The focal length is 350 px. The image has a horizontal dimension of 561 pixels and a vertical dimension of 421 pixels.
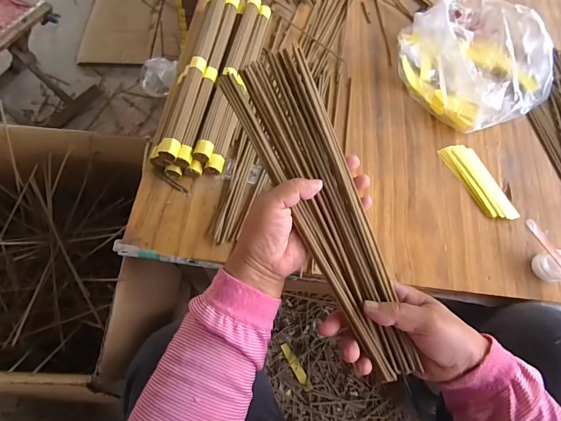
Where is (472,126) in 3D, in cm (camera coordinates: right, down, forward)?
(27.7, -12.1, 50.6)

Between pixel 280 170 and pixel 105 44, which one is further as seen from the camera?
pixel 105 44

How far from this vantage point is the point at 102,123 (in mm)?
1028

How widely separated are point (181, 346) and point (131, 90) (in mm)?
974

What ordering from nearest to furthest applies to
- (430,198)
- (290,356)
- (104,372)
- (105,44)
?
(104,372) < (430,198) < (290,356) < (105,44)

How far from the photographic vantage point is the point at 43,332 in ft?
1.694

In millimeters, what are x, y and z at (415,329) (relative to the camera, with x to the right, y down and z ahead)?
(112, 98, 291)

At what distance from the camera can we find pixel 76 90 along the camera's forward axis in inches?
42.54

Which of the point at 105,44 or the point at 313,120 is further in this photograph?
the point at 105,44

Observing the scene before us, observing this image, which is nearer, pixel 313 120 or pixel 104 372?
pixel 313 120

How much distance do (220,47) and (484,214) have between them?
0.444 metres

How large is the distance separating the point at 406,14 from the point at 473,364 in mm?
577

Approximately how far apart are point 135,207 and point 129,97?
28.93 inches

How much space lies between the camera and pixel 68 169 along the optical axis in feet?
1.868

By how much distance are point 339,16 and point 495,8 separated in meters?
0.240

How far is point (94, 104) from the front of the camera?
1.058 metres

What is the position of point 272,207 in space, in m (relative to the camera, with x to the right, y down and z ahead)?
(-0.006, -0.002, 0.301)

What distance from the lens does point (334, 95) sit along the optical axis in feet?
1.773

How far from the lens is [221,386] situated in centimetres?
29.4

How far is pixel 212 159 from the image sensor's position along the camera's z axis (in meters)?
0.463

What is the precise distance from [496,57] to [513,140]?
12.8 centimetres

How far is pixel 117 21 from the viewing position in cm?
118.1

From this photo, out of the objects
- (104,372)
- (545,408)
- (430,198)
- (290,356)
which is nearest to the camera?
(545,408)
